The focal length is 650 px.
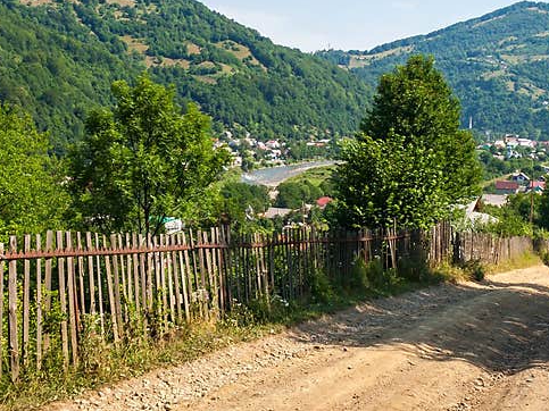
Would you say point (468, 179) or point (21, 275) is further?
point (468, 179)

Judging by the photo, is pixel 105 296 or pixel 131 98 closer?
pixel 105 296

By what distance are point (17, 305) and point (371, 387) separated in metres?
4.11

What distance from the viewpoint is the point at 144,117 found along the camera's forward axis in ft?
78.4

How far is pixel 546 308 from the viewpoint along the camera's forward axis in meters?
16.5

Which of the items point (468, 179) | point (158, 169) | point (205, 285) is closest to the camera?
point (205, 285)

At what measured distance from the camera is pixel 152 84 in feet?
80.0

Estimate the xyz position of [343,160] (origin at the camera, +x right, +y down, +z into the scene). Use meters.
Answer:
(2.15, -1.41, 20.39)

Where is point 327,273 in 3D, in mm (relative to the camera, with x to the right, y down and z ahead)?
(1160, 1470, 14475)

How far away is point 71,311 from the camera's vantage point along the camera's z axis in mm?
7496

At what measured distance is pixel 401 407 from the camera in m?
7.15

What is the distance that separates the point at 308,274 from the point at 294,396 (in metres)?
6.36

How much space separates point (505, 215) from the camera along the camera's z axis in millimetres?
61747

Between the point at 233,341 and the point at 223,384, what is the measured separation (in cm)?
184

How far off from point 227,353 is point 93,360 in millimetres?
2087

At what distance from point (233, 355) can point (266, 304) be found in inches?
96.3

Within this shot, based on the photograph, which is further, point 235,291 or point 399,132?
point 399,132

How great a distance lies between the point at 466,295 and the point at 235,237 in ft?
26.5

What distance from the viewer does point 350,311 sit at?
512 inches

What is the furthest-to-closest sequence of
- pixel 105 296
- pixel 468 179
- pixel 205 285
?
pixel 468 179 → pixel 205 285 → pixel 105 296

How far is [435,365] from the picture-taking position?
359 inches

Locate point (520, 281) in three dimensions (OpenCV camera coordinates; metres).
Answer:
(8.75, 2.68, 23.95)

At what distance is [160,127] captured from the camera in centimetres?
2389
